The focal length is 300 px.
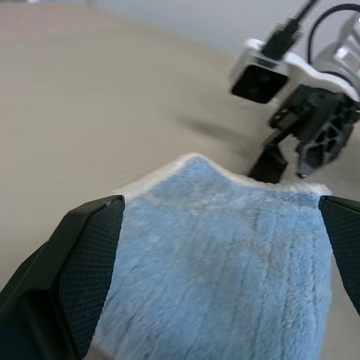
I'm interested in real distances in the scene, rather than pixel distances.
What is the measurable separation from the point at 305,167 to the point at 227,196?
0.212ft

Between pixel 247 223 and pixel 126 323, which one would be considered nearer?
pixel 126 323

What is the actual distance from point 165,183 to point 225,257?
3.00 inches

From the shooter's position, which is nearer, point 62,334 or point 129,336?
point 62,334

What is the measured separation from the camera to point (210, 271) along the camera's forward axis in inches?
6.24

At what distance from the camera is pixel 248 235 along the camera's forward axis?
185 millimetres

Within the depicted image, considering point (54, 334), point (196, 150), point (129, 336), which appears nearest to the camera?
point (54, 334)

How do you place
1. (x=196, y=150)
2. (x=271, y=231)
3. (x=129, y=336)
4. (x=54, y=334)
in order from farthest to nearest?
(x=196, y=150), (x=271, y=231), (x=129, y=336), (x=54, y=334)

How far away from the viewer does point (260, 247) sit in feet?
0.58

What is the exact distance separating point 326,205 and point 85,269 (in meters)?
0.08

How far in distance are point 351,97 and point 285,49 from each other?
0.212 ft

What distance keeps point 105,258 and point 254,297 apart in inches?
3.80

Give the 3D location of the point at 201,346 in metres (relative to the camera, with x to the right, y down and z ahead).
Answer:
(0.009, 0.073, 0.128)

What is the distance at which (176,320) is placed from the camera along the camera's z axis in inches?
5.26

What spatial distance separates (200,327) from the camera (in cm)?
13.4

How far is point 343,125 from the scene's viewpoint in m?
0.23

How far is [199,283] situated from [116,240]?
70mm

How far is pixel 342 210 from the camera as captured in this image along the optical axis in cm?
8.8

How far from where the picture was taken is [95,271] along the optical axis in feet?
0.26

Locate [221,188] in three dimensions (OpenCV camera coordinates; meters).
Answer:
(0.032, 0.007, 0.228)

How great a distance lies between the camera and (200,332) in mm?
132

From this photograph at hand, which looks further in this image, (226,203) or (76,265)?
(226,203)

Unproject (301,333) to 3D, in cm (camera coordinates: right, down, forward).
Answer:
(6.0, 7.6, 14.1)
